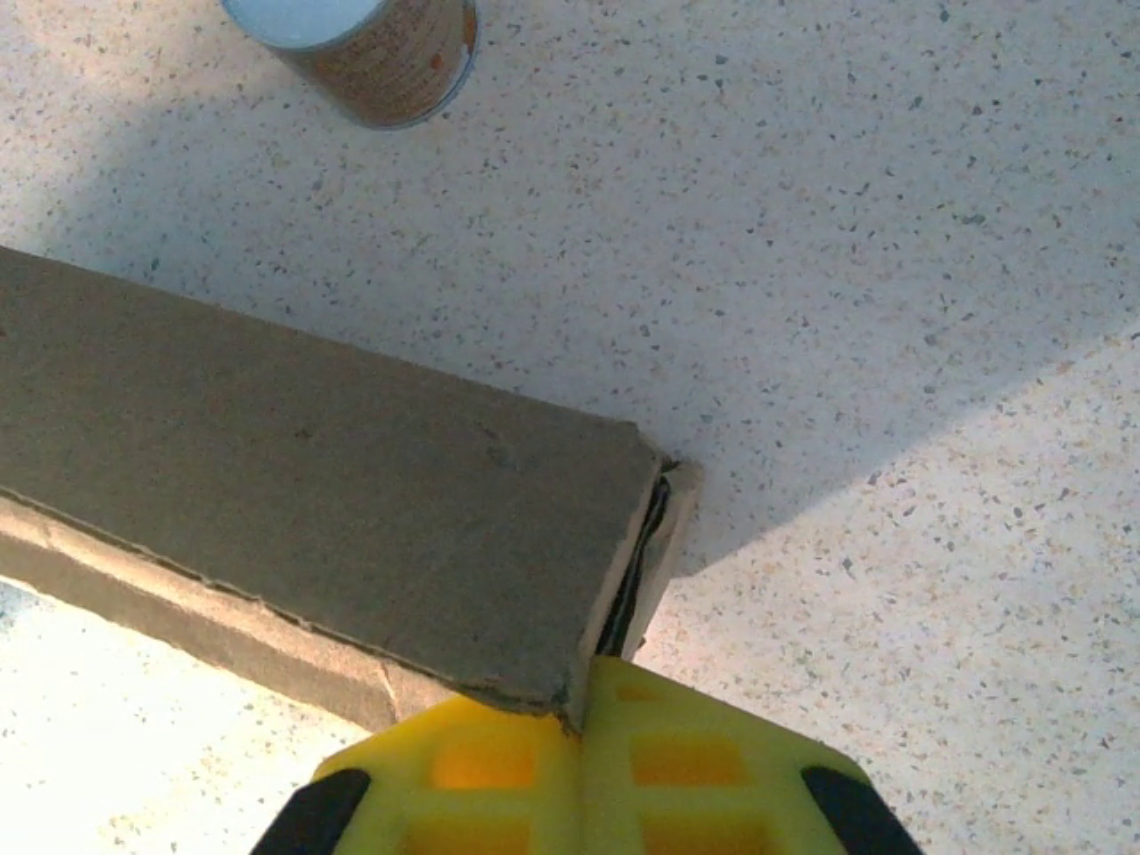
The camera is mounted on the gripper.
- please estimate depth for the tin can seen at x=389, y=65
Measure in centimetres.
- Roughly 24.7 cm from the viewpoint.
